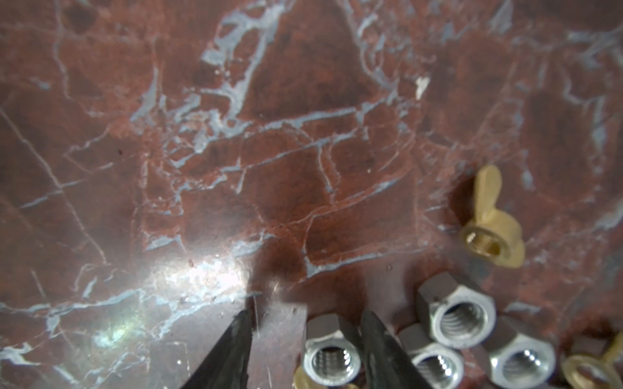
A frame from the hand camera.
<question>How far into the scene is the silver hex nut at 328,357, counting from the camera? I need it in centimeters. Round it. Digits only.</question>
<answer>10</answer>
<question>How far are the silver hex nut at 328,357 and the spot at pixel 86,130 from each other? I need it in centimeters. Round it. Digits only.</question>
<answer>13</answer>
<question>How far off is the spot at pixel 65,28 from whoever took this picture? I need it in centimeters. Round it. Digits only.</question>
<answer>7</answer>
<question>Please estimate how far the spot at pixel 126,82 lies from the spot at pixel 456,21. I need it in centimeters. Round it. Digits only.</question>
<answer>11</answer>
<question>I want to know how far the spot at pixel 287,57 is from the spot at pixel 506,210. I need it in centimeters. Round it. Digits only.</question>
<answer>10</answer>
